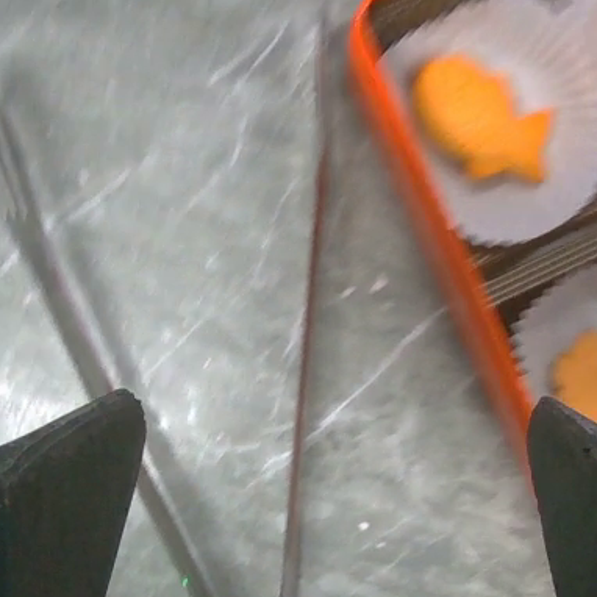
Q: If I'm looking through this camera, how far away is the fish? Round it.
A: 10 inches
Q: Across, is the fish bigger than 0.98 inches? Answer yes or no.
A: Yes
